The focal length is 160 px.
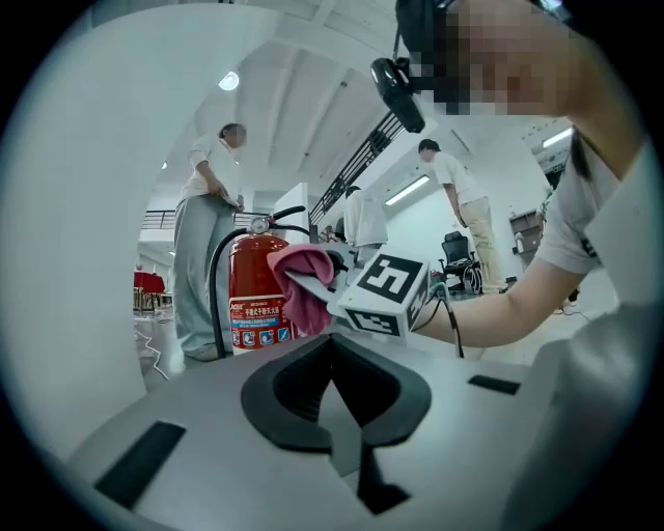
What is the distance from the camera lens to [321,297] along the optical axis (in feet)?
0.615

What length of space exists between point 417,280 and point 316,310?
13.3 cm

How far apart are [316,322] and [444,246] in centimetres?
344.1

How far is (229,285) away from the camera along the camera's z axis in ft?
0.803

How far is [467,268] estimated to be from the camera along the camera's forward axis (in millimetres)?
1871

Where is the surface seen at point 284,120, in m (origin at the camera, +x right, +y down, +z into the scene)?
(-1.390, -4.280, 3.644)

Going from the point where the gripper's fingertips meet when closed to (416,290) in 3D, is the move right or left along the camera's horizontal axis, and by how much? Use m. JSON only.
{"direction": "right", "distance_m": 0.063}

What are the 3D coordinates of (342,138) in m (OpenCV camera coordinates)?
(0.392, -4.108, 4.360)

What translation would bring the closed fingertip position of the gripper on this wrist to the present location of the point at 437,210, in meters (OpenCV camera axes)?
(2.315, -1.207, 2.835)

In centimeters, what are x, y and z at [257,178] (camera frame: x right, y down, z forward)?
(-293.2, -336.5, 550.4)

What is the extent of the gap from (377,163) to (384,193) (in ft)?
3.082

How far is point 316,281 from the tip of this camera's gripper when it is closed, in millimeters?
97

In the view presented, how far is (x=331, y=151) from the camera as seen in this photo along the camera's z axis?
16.166 ft

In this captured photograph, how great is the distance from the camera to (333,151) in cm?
493.3

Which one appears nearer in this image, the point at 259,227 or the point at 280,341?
the point at 280,341

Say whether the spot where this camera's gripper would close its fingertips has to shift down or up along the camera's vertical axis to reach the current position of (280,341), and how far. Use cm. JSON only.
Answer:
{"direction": "down", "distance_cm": 7.1}

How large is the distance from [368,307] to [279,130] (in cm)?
593.0

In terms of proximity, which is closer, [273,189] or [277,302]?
[277,302]

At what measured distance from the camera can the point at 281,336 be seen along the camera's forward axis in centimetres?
22.8

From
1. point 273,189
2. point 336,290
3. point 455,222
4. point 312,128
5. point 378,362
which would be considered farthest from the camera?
point 273,189

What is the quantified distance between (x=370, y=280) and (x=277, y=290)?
164 mm

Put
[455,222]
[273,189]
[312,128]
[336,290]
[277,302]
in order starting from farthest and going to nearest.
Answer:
[273,189], [312,128], [455,222], [277,302], [336,290]

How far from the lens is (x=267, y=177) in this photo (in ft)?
18.386

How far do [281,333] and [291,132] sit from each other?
231.73 inches

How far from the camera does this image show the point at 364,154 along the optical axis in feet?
11.004

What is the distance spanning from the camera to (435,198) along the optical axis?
9.708 feet

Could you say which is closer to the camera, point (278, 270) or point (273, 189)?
point (278, 270)
